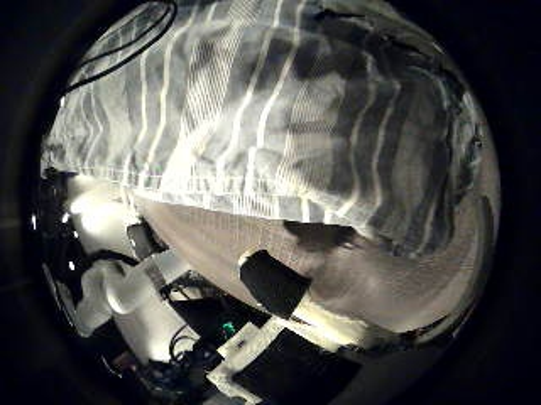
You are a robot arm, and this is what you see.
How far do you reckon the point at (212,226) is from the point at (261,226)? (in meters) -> About 0.063 meters.
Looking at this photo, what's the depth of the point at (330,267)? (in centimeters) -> About 8.2 centimeters.
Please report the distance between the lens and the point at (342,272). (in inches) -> About 3.1 inches.
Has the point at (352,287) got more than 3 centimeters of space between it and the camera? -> Yes.
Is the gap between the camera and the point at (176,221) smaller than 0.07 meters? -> No.
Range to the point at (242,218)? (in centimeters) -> About 10.8 centimeters.
